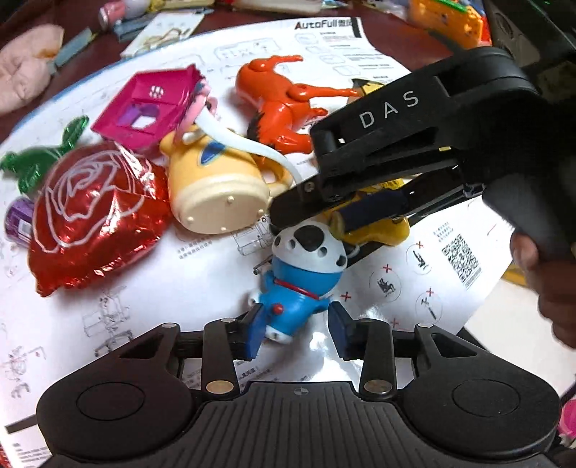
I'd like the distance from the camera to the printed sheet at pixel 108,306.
About 16.7 cm
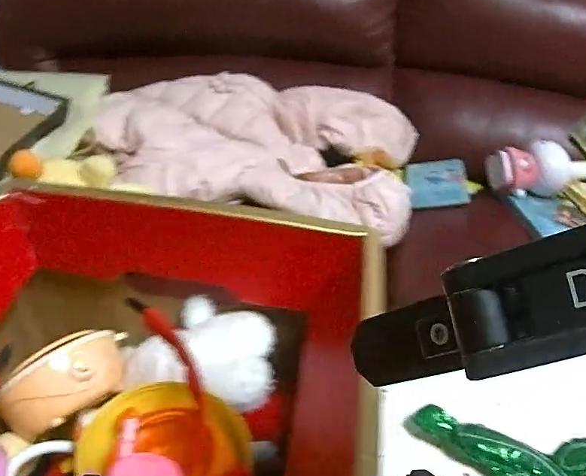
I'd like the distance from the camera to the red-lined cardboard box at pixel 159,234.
About 36.5 cm
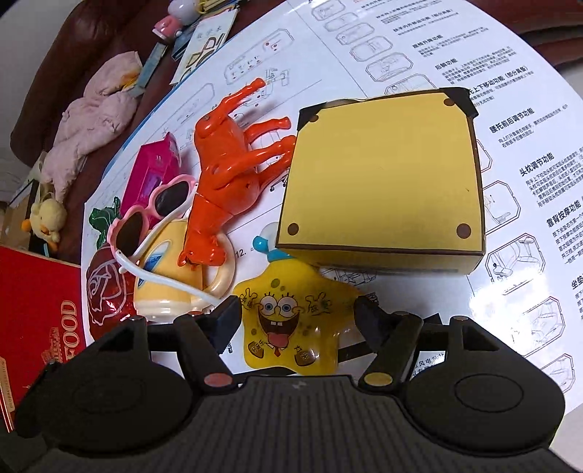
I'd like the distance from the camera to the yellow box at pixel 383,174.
About 12.7 cm
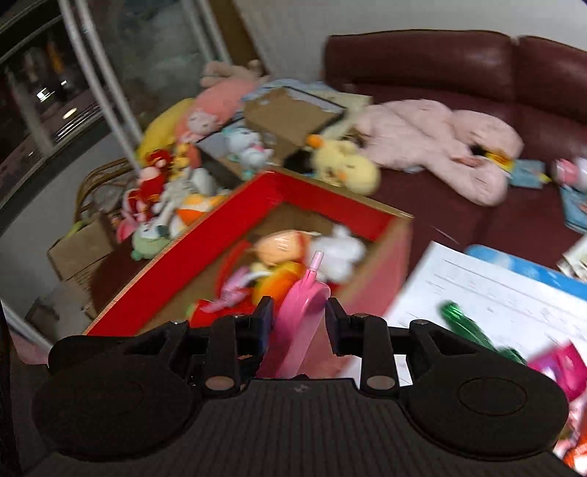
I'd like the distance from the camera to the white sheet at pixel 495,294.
About 40.1 cm
